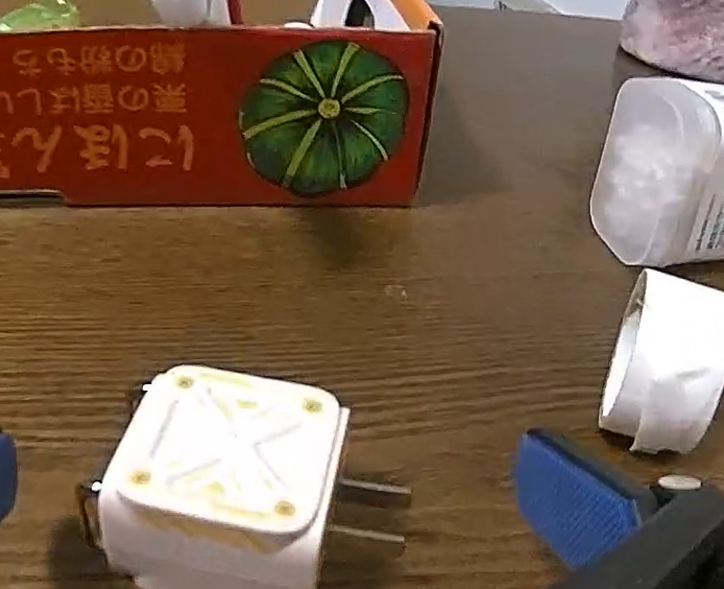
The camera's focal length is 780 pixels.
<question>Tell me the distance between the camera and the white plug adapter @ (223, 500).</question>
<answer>Roughly 13.7 cm.</answer>
